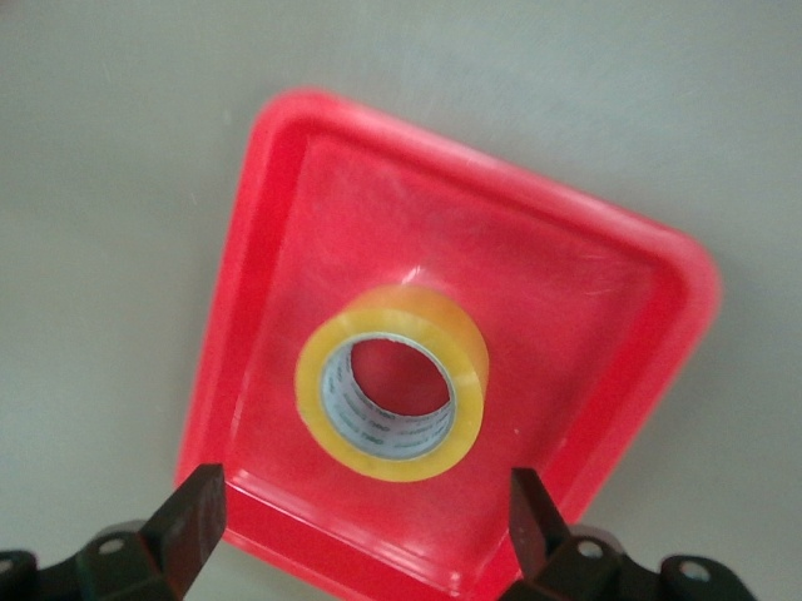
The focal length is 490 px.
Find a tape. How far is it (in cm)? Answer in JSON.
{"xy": [385, 445], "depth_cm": 30.3}
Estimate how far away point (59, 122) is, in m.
0.33
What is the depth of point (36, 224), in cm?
36.3
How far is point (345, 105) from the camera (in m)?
0.26
